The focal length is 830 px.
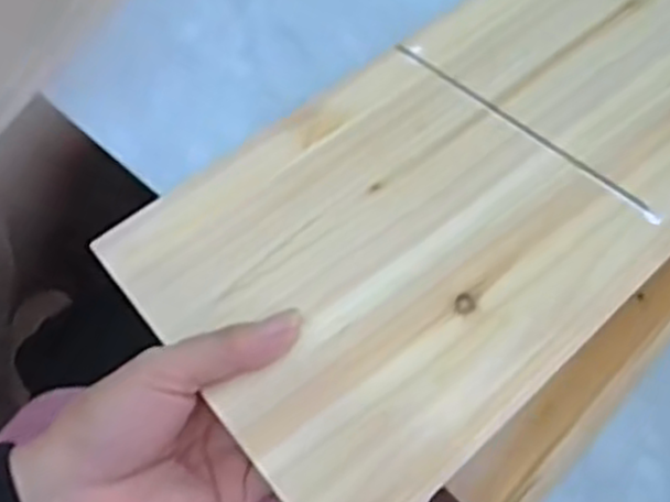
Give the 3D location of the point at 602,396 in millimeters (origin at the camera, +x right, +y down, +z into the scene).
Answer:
(138, 76, 418)

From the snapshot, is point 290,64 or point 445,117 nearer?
point 445,117

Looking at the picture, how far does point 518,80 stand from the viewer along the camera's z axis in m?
0.43

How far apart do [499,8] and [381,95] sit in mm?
89

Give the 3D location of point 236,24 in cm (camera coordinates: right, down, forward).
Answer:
(-6.0, -13.9, 51.5)

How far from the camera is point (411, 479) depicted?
326mm

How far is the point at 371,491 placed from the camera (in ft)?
1.06

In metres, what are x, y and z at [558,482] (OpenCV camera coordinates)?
(0.113, 0.117, 0.411)

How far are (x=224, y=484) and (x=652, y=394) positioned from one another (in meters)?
0.22

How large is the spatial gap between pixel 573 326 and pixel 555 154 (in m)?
0.09

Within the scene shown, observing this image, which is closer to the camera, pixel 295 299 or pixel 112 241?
pixel 295 299

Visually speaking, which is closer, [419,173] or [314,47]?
[419,173]

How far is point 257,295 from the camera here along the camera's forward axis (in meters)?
0.39

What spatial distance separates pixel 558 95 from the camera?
0.42 meters

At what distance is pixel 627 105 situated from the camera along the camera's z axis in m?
0.40

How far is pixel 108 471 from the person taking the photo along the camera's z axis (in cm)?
34.4

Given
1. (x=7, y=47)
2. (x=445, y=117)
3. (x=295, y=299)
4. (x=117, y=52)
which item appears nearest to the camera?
(x=295, y=299)

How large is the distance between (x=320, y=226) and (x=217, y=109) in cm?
13.8

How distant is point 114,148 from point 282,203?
5.22 inches

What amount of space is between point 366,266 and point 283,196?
65 millimetres

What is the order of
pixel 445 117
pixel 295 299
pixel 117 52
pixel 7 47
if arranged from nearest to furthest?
pixel 295 299
pixel 445 117
pixel 117 52
pixel 7 47

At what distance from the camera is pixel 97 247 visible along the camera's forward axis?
438 mm

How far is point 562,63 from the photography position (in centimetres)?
43.1
